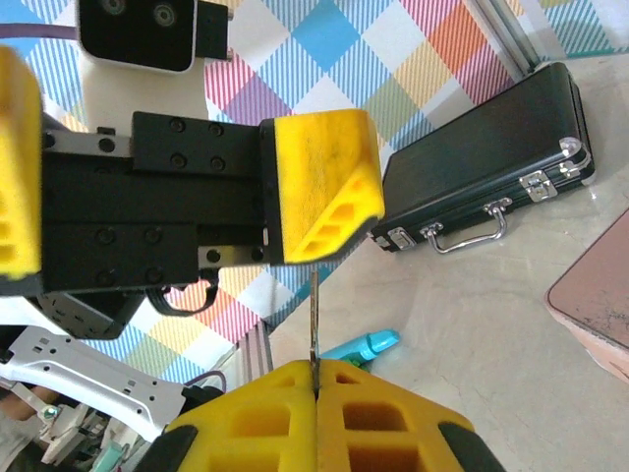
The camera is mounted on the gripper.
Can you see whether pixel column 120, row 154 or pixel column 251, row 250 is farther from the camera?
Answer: pixel column 251, row 250
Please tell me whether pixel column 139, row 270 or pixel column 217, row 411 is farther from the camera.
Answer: pixel column 139, row 270
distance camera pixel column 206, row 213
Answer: 15.7 centimetres
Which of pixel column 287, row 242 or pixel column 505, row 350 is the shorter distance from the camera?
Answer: pixel column 287, row 242
